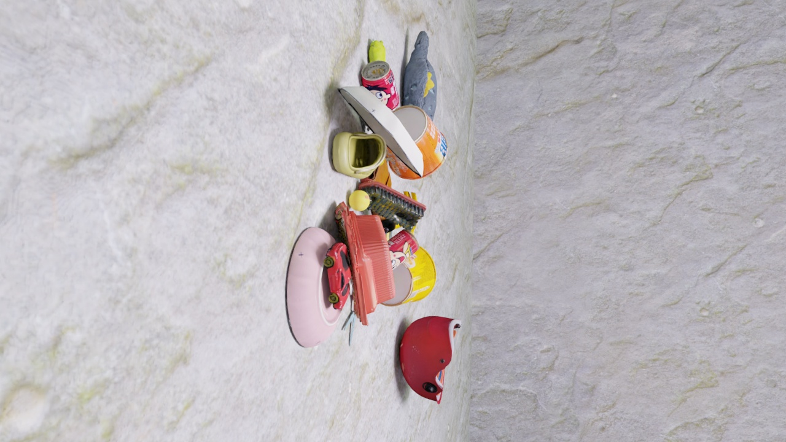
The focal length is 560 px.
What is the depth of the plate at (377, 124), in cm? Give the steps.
Edges: (341, 87), (422, 176)
Real size across the line of sight ≈ 22.7 cm
Apparent size = sqrt((422 - 341)^2 + (176 - 87)^2) = 120 px
Distance from the camera = focal length * real size / apparent size = 560 * 22.7 / 120 = 105.9 cm
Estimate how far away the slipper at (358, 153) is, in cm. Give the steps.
Edges: (331, 155), (385, 155)
Real size across the line of sight ≈ 10.1 cm
Apparent size = 385 - 331 = 54 px
Distance from the camera = focal length * real size / apparent size = 560 * 10.1 / 54 = 104.7 cm
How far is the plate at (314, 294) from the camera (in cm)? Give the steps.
Edges: (307, 227), (316, 345)
Real size across the line of sight ≈ 18.9 cm
Apparent size = sqrt((316 - 307)^2 + (345 - 227)^2) = 118 px
Distance from the camera = focal length * real size / apparent size = 560 * 18.9 / 118 = 89.7 cm
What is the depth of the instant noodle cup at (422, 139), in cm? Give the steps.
Edges: (415, 105), (415, 179)
Real size across the line of sight ≈ 17.0 cm
Apparent size = 179 - 105 = 74 px
Distance from the camera = focal length * real size / apparent size = 560 * 17.0 / 74 = 128.6 cm
